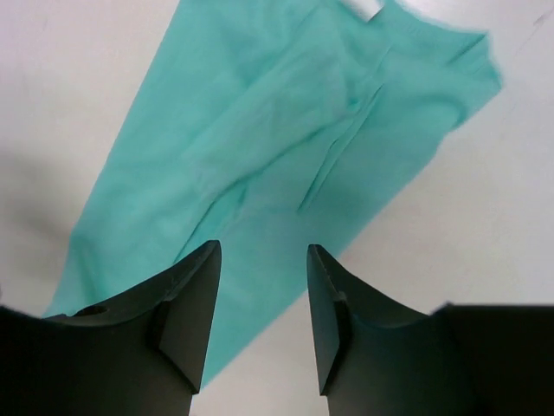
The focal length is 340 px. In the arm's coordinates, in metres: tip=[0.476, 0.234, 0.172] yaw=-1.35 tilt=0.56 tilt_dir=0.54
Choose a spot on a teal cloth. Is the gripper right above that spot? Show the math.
Teal cloth: pixel (286, 147)
Going straight down, the gripper lands at: (305, 170)
Gap right in the picture ≈ -0.017 m
Gap up in the picture ≈ 0.019 m
Picture right, in the arm's axes = (cos(yaw), sin(yaw)) = (cos(-1.35), sin(-1.35)) = (0.219, -0.976)
Picture up, in the arm's axes = (-sin(yaw), cos(yaw)) = (0.976, 0.219)
Move = gap right × picture right + gap up × picture up = -0.017 × (0.219, -0.976) + 0.019 × (0.976, 0.219) = (0.015, 0.021) m
Target = tip + move = (0.476, 0.234) + (0.015, 0.021) = (0.491, 0.255) m
Length of the move = √(0.015² + 0.021²) = 0.026 m
Lined up (within 0.02 m)? 0.026 ≥ 0.02, so no
